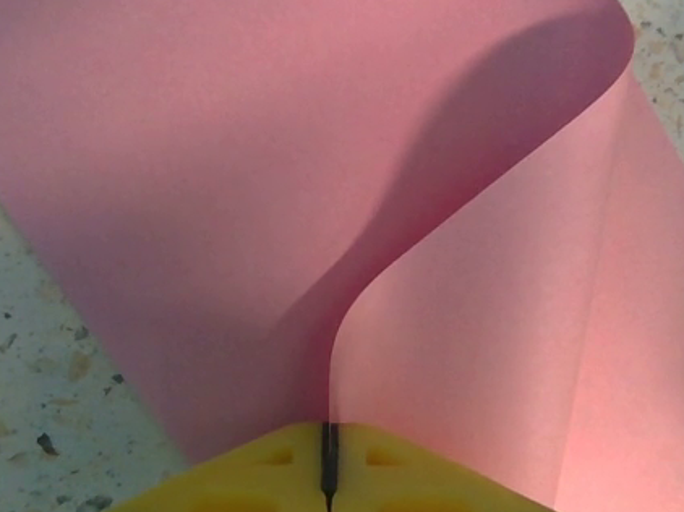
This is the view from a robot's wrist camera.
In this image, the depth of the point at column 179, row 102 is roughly 9.1 cm.
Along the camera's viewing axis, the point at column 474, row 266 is 9.7 cm out.
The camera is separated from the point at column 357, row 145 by 9.7 cm.
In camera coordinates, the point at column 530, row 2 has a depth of 10.1 cm.
